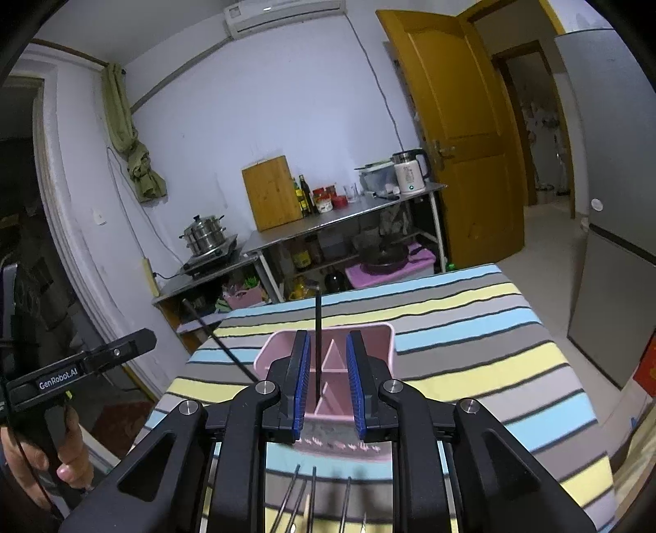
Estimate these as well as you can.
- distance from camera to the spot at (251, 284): 1.34 metres
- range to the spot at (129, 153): 1.19 metres
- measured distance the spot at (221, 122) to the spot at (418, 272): 1.60 metres
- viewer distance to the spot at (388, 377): 0.09 metres
